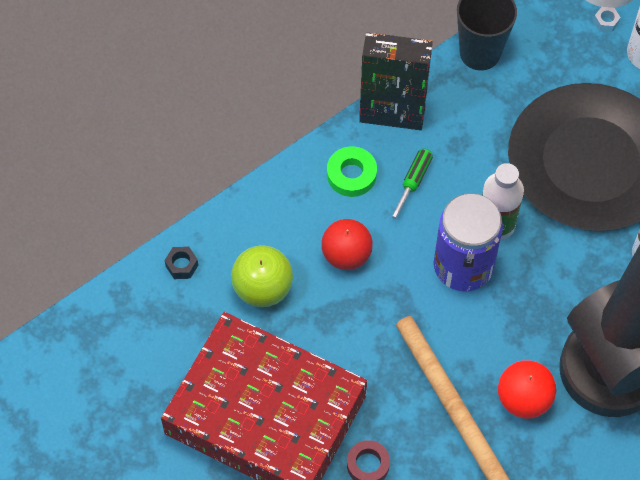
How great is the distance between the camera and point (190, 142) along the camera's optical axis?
3306 mm

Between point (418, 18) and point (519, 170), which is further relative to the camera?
point (418, 18)

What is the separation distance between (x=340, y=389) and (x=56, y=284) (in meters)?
1.239

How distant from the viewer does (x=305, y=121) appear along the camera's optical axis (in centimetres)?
332.8

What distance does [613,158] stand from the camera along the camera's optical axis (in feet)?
7.441

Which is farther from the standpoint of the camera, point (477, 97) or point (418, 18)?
point (418, 18)

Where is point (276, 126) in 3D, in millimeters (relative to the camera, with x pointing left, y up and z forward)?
(89, 232, 3323)

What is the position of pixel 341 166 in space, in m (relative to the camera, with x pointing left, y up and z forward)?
(-0.030, 0.102, 2.253)

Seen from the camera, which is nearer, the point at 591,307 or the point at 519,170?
the point at 591,307

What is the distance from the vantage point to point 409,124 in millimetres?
2281

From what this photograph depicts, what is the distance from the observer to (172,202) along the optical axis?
324.4 cm

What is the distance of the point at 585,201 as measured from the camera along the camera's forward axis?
223.7 centimetres

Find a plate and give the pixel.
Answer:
(581, 155)

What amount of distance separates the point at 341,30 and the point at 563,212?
1304 millimetres

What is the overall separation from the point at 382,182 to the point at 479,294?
0.213 metres

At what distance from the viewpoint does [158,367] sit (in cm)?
213.2

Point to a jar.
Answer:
(467, 242)

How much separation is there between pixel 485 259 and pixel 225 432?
401 mm

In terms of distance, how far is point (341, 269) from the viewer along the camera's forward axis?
2173mm
